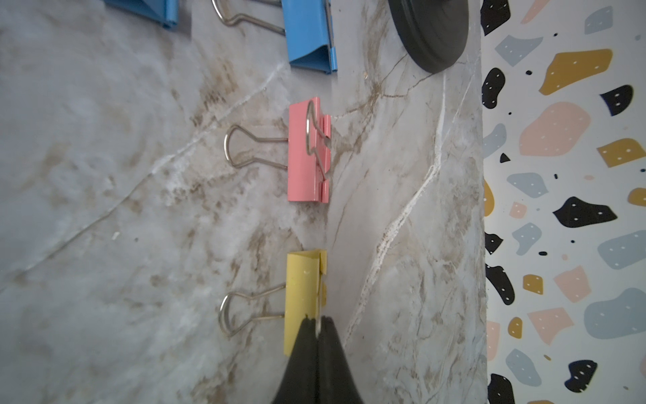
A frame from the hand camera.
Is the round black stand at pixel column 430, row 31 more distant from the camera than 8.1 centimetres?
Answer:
Yes
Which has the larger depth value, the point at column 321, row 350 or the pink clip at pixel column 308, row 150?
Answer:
pink clip at pixel column 308, row 150
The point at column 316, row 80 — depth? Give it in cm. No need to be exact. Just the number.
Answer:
14
